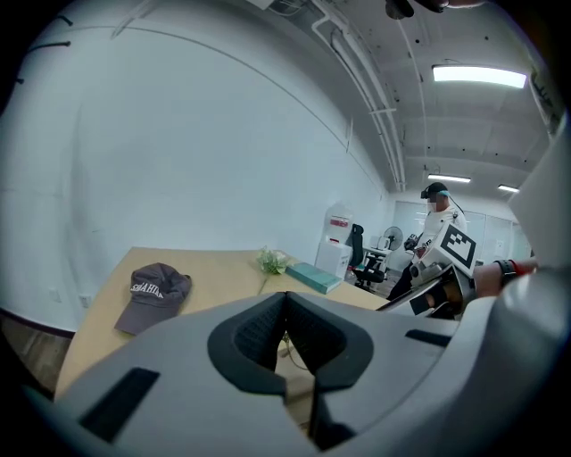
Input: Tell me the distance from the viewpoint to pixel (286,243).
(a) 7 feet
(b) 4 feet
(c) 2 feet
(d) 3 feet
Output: b
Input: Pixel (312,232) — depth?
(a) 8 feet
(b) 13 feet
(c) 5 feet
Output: c
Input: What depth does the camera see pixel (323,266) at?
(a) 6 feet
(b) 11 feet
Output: a
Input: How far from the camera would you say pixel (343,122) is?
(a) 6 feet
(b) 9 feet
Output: a
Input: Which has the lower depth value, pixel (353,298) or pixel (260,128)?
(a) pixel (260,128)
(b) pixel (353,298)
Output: b
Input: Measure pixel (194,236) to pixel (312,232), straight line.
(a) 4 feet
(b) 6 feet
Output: a
